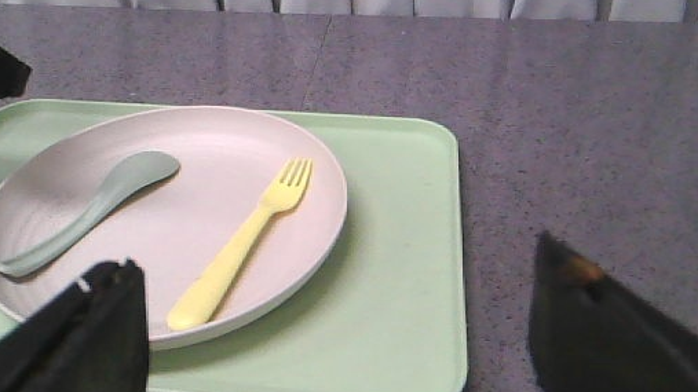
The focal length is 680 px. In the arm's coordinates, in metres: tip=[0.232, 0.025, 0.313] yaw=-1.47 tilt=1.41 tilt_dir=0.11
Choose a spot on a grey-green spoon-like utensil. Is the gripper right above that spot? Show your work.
Grey-green spoon-like utensil: at (146, 168)
Going straight down, the gripper lands: below the image
Gap right in the image ≈ -0.140 m
Gap up in the image ≈ 0.313 m
Image right, in the arm's axes = (cos(yaw), sin(yaw)) = (cos(-1.47), sin(-1.47)) = (0.101, -0.995)
Image up, in the arm's axes = (-sin(yaw), cos(yaw)) = (0.995, 0.101)
Move = gap right × image right + gap up × image up = -0.140 × (0.101, -0.995) + 0.313 × (0.995, 0.101) = (0.297, 0.171) m
Target = tip + move = (0.232, 0.025) + (0.297, 0.171) = (0.529, 0.196) m
Distance to move = √(0.297² + 0.171²) = 0.343 m
Lined up (within 0.02 m)? 0.343 ≥ 0.02, so no
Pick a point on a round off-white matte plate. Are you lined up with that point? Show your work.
Round off-white matte plate: at (231, 149)
Going straight down, the gripper lands: below the image
Gap right in the image ≈ -0.085 m
Gap up in the image ≈ 0.344 m
Image right, in the arm's axes = (cos(yaw), sin(yaw)) = (cos(-1.47), sin(-1.47)) = (0.101, -0.995)
Image up, in the arm's axes = (-sin(yaw), cos(yaw)) = (0.995, 0.101)
Move = gap right × image right + gap up × image up = -0.085 × (0.101, -0.995) + 0.344 × (0.995, 0.101) = (0.334, 0.119) m
Target = tip + move = (0.232, 0.025) + (0.334, 0.119) = (0.566, 0.144) m
Distance to move = √(0.334² + 0.119²) = 0.355 m
Lined up (within 0.02 m)? 0.355 ≥ 0.02, so no
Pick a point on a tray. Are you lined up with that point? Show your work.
Tray: at (366, 348)
Going straight down, the gripper lands: below the image
Gap right in the image ≈ 0.007 m
Gap up in the image ≈ 0.165 m
Image right, in the arm's axes = (cos(yaw), sin(yaw)) = (cos(-1.47), sin(-1.47)) = (0.101, -0.995)
Image up, in the arm's axes = (-sin(yaw), cos(yaw)) = (0.995, 0.101)
Move = gap right × image right + gap up × image up = 0.007 × (0.101, -0.995) + 0.165 × (0.995, 0.101) = (0.165, 0.010) m
Target = tip + move = (0.232, 0.025) + (0.165, 0.010) = (0.397, 0.035) m
Distance to move = √(0.165² + 0.010²) = 0.165 m
Lined up (within 0.02 m)? 0.165 ≥ 0.02, so no
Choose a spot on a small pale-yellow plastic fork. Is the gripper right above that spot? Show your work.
Small pale-yellow plastic fork: at (194, 307)
Going straight down, the gripper lands: below the image
Gap right in the image ≈ -0.087 m
Gap up in the image ≈ 0.187 m
Image right, in the arm's axes = (cos(yaw), sin(yaw)) = (cos(-1.47), sin(-1.47)) = (0.101, -0.995)
Image up, in the arm's axes = (-sin(yaw), cos(yaw)) = (0.995, 0.101)
Move = gap right × image right + gap up × image up = -0.087 × (0.101, -0.995) + 0.187 × (0.995, 0.101) = (0.177, 0.105) m
Target = tip + move = (0.232, 0.025) + (0.177, 0.105) = (0.409, 0.130) m
Distance to move = √(0.177² + 0.105²) = 0.206 m
Lined up (within 0.02 m)? 0.206 ≥ 0.02, so no
